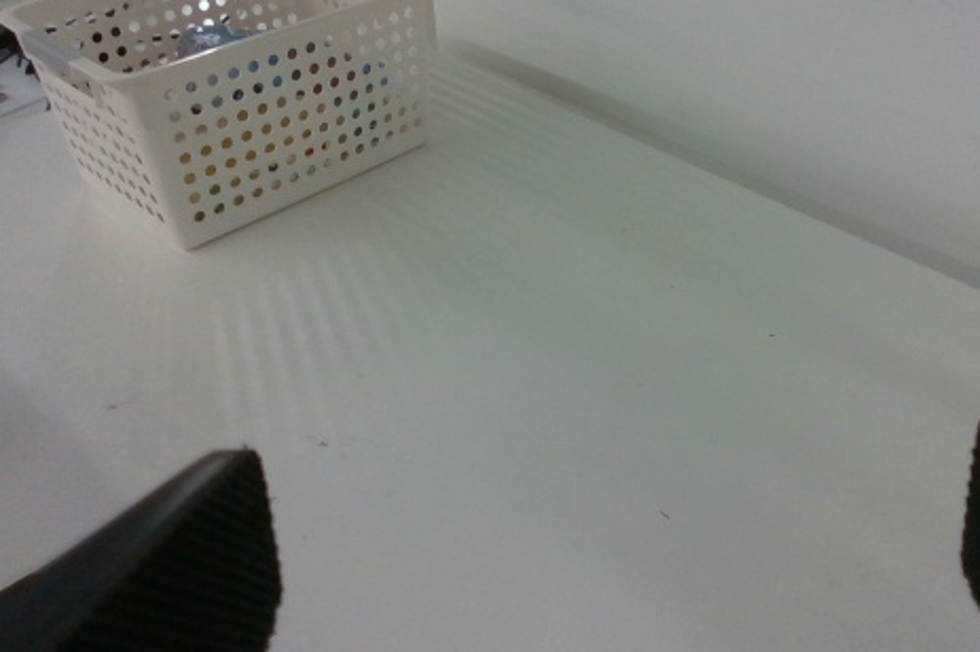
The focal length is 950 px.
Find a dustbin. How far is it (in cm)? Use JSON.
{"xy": [271, 123], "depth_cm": 71.1}
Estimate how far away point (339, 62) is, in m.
0.733
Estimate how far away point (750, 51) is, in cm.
77.6
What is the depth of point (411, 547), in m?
0.483
